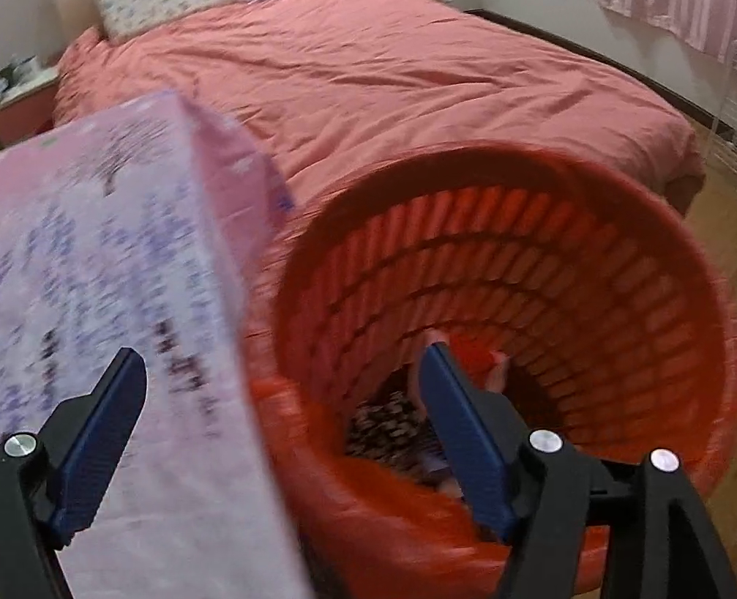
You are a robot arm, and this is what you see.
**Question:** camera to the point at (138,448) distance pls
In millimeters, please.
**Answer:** 165 mm

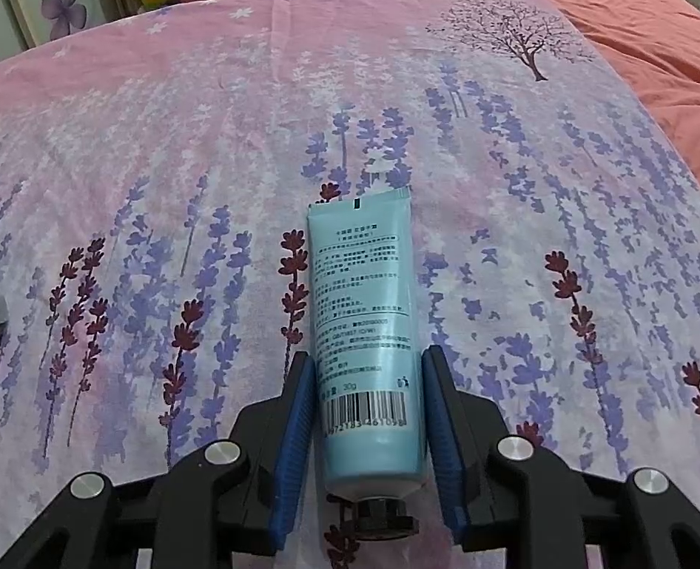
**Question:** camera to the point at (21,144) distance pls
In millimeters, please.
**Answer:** 232 mm

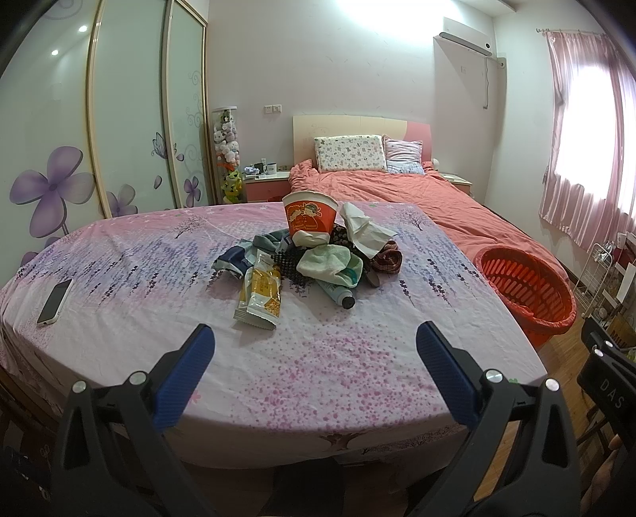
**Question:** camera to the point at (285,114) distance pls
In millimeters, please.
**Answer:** 2103 mm

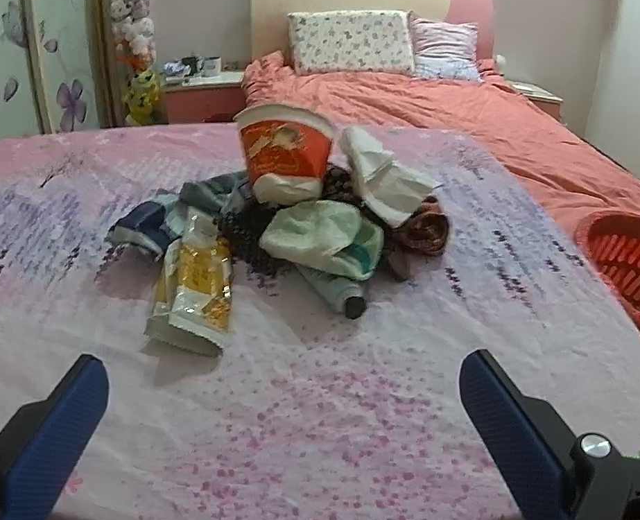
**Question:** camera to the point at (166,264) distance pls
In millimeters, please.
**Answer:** 315 mm

